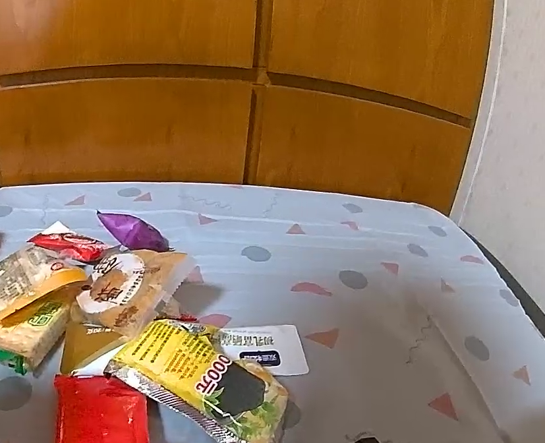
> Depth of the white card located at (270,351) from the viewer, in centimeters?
28.8 centimeters
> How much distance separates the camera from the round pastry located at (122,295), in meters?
0.262 meters
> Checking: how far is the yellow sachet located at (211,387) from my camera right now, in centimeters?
21.2 centimeters
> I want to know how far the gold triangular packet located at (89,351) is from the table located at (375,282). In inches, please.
11.5 inches
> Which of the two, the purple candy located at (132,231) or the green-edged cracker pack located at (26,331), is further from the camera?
the purple candy
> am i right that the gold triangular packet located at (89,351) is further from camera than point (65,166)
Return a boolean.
false
